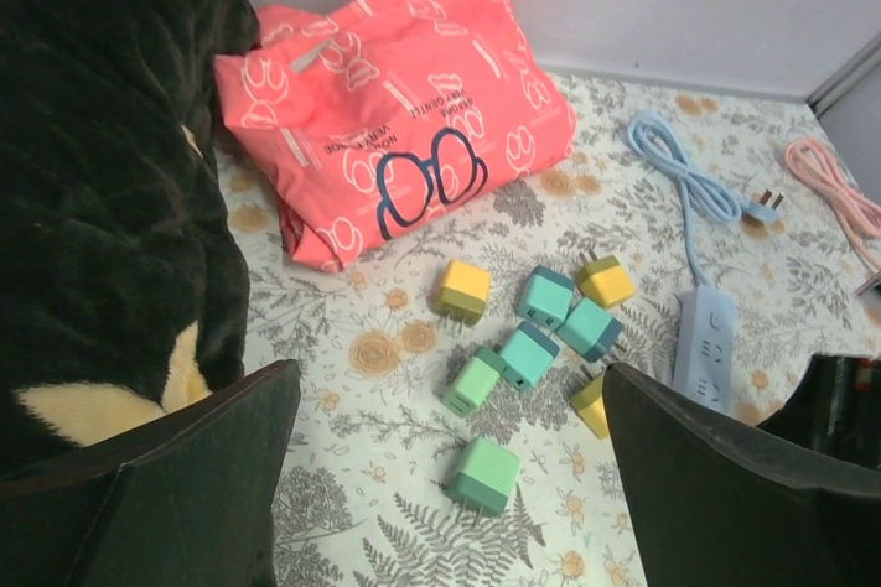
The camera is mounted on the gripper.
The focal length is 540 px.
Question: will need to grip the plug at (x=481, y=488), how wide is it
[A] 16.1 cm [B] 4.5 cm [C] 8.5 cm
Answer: [B] 4.5 cm

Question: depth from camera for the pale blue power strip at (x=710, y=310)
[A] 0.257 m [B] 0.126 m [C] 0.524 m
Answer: [C] 0.524 m

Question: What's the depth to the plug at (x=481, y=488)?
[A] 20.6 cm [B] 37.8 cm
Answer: [B] 37.8 cm

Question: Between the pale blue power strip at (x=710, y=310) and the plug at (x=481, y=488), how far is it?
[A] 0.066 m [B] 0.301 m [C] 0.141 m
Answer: [B] 0.301 m

